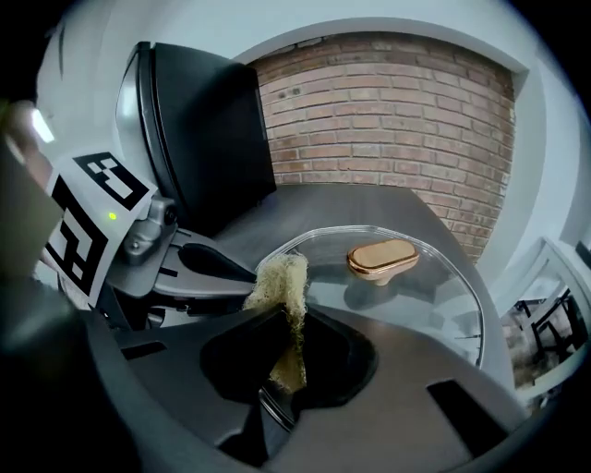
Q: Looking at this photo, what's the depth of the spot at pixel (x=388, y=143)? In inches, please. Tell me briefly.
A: The z-distance from the camera to the spot at pixel (x=388, y=143) is 17.7 in.
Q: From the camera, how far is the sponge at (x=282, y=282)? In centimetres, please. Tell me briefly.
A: The depth of the sponge at (x=282, y=282) is 11.1 cm.
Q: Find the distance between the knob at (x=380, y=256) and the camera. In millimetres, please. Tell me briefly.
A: From where the picture was taken, the knob at (x=380, y=256) is about 109 mm away.
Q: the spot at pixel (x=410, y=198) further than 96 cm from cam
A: nope
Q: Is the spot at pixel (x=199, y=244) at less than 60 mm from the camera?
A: nope
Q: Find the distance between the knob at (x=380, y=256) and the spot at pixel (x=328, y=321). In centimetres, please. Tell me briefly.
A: The distance from the knob at (x=380, y=256) to the spot at pixel (x=328, y=321) is 7.3 cm.
